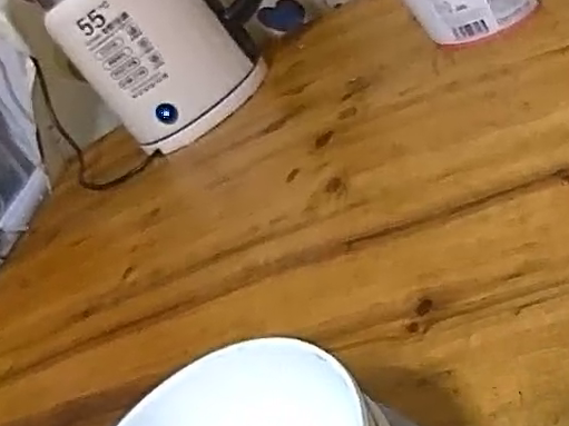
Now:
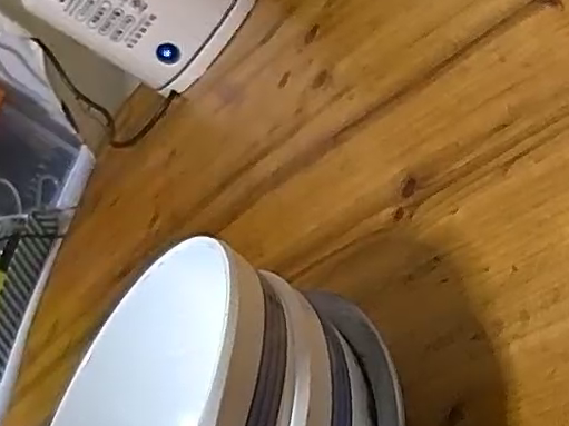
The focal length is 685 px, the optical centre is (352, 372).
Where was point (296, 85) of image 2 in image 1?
[306, 184]
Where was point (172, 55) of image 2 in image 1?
[169, 116]
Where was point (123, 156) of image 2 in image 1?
[91, 197]
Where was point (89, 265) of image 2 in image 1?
[42, 295]
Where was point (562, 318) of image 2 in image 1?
out of view
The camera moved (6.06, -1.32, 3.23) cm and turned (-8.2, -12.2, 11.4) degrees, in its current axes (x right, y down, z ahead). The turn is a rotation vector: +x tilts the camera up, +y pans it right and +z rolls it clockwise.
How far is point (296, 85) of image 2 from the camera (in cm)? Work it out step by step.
In image 1: (306, 184)
Lens distortion: too large to triangulate
Estimated depth ≈ 36.1 cm
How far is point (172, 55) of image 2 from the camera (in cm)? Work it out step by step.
In image 1: (169, 116)
Lens distortion: too large to triangulate
Estimated depth ≈ 52.1 cm
